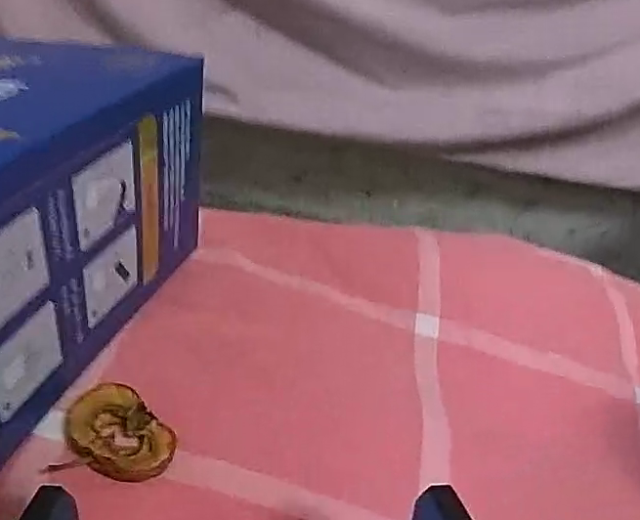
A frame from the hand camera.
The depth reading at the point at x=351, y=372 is 0.191 m.
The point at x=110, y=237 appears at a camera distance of 0.147 m.
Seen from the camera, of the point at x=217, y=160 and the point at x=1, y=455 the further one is the point at x=217, y=160.
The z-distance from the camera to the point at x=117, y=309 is 0.162 m.
